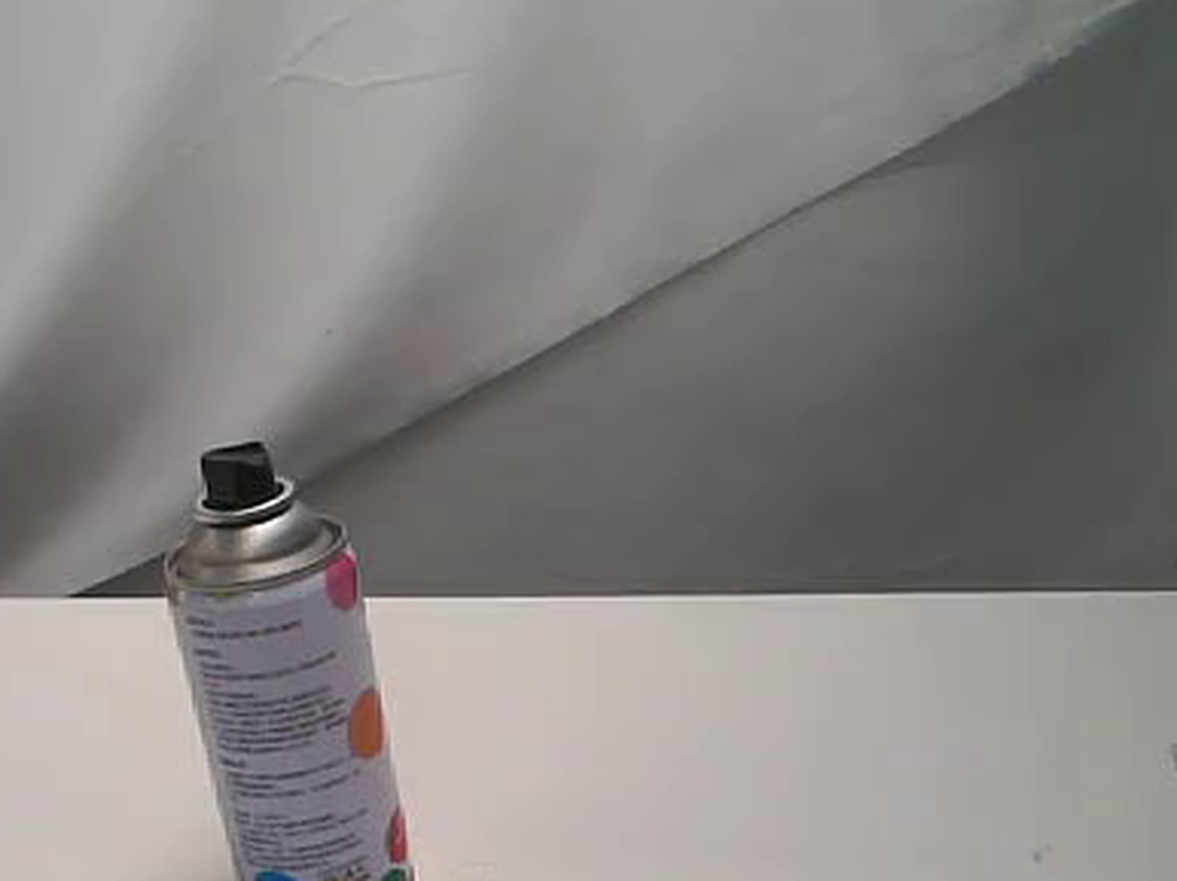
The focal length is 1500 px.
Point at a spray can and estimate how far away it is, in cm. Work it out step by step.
Position in the image: (285, 736)
Edges: (192, 701), (372, 669)
Size in the image = sqrt((372 - 192)^2 + (701 - 669)^2) = 183 px
True size: about 5.8 cm
Depth = focal length * true size / size in the image = 1500 * 5.8 / 183 = 47.5 cm
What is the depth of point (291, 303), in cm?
96.6
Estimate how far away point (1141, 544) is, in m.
0.896
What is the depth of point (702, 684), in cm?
62.3
